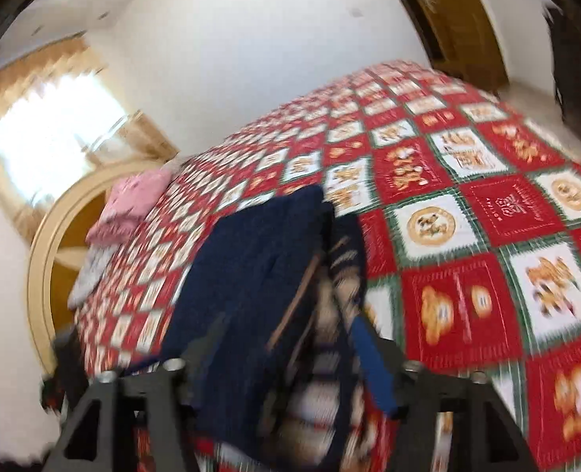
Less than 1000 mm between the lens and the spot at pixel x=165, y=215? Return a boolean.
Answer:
true
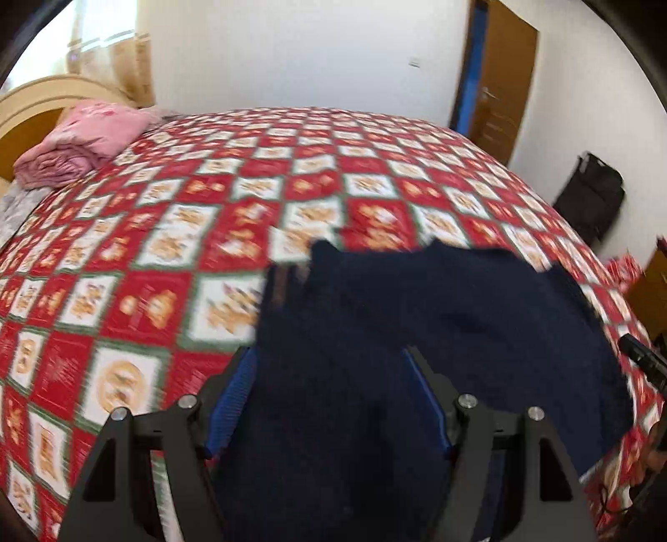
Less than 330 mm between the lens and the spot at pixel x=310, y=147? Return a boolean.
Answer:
false
